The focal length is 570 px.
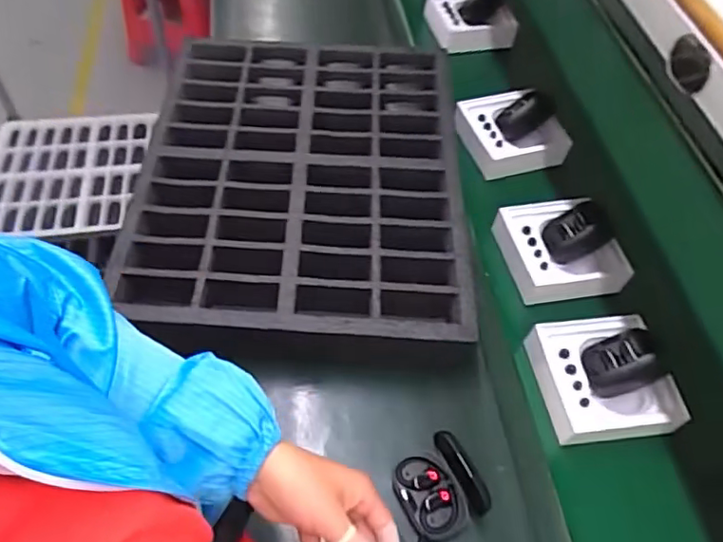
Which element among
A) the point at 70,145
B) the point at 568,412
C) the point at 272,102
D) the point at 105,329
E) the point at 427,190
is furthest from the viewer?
the point at 70,145

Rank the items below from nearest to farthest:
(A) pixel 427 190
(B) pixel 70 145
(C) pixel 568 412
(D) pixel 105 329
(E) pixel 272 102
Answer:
(D) pixel 105 329
(C) pixel 568 412
(A) pixel 427 190
(E) pixel 272 102
(B) pixel 70 145

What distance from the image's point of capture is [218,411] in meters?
0.40

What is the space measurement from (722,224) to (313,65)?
65.6 cm

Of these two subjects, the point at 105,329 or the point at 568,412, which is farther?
the point at 568,412

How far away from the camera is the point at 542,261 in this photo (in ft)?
2.58

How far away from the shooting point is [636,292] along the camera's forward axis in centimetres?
89.3

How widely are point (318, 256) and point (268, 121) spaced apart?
0.26 m

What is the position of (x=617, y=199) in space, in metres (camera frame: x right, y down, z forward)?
(0.382, -0.108, 0.891)

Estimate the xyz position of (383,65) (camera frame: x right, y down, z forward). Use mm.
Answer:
(34, -339, 941)

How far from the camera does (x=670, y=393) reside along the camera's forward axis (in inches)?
26.46

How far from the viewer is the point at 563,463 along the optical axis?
767 millimetres

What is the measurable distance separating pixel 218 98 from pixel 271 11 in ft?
3.25

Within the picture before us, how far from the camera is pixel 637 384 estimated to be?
2.178 feet

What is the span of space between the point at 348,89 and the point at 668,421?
24.69 inches

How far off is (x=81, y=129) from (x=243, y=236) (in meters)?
1.20

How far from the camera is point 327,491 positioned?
39.2 centimetres

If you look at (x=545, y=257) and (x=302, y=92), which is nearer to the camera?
(x=545, y=257)

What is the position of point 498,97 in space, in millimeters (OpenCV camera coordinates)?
(225, -289, 965)

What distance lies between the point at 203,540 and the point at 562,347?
1.738ft

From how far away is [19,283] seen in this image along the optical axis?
285 mm

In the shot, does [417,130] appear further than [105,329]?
Yes

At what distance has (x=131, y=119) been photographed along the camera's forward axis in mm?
1683
